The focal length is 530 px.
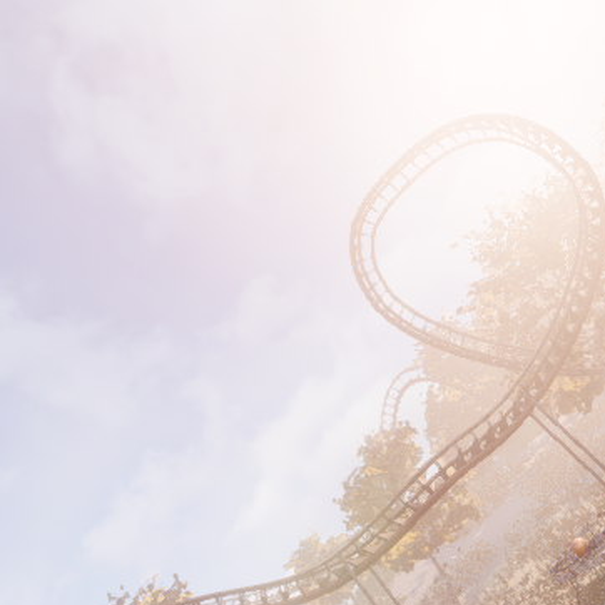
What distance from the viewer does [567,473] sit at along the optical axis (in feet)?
162

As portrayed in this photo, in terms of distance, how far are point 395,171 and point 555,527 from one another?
31596mm

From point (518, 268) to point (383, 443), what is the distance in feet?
59.1

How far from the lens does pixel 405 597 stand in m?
58.2

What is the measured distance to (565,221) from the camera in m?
31.5

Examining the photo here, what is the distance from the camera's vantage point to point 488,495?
7292cm

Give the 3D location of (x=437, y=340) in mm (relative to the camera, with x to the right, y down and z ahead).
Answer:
(7978, 2206, 30095)

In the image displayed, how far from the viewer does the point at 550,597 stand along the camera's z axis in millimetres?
30250

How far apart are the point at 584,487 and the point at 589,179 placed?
3247 cm

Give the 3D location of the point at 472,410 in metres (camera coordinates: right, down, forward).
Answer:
(25.06, 15.76, 74.22)

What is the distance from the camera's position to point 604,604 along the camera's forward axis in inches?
856

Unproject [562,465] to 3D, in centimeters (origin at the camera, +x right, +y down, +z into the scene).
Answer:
(2960, 1848, 5571)

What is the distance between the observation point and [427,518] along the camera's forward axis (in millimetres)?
39164

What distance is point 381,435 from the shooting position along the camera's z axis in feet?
146

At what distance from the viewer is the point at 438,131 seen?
28950 millimetres

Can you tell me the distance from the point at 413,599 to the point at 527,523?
56.9 ft

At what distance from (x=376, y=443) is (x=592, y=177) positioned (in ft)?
86.0
